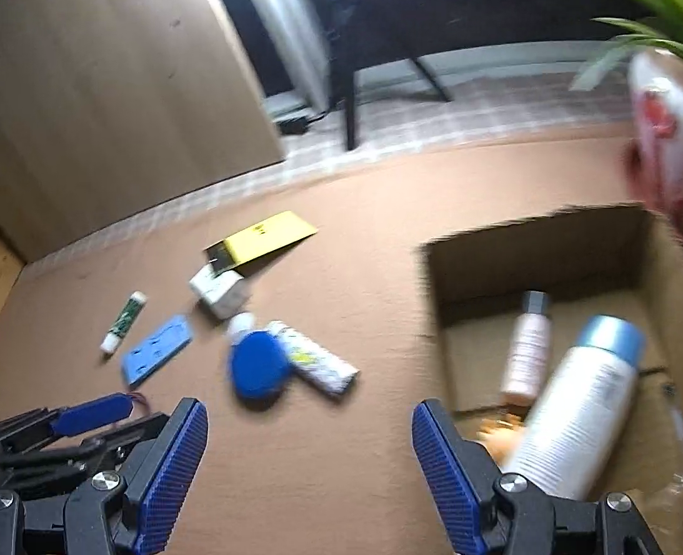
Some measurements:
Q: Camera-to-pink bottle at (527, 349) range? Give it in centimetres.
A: Approx. 20.7 centimetres
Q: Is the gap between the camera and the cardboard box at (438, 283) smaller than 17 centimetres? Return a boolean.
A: False
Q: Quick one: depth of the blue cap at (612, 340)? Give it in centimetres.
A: Approx. 17.9 centimetres
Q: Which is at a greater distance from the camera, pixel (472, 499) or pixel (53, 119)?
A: Pixel (53, 119)
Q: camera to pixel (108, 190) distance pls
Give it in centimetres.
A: Approx. 47.4 centimetres
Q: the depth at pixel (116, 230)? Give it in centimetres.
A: Approx. 49.7 centimetres
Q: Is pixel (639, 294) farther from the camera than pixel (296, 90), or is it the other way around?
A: Pixel (296, 90)
